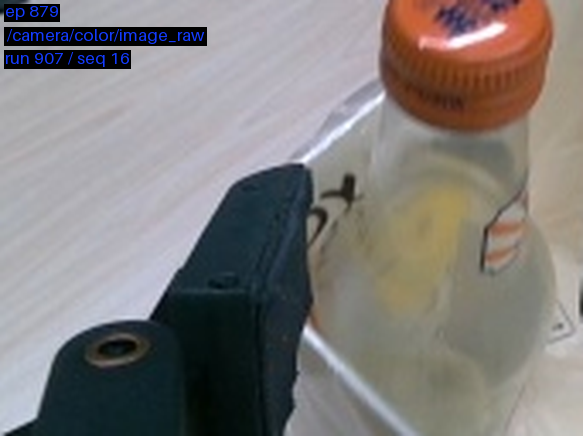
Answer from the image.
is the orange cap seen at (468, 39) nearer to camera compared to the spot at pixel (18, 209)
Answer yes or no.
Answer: yes
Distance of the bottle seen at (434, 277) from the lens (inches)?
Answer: 5.9
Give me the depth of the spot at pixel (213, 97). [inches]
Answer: 15.9
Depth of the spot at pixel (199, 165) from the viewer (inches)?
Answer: 14.9
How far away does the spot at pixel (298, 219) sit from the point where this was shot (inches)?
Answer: 3.7
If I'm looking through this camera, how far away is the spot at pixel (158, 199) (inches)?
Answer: 14.5
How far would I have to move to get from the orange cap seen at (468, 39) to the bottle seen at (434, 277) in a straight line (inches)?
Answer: 2.2
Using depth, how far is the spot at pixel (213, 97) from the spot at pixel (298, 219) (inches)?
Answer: 12.5
